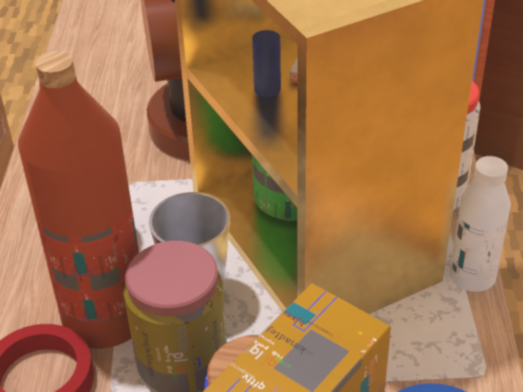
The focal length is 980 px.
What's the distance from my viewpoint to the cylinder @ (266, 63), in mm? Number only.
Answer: 937
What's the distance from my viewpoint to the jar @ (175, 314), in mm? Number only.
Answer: 848
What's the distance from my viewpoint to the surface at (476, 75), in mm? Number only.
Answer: 2239
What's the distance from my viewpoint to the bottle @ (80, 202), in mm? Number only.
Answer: 839
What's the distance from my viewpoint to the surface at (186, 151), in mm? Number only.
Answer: 1170
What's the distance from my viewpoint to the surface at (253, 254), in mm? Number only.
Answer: 1042
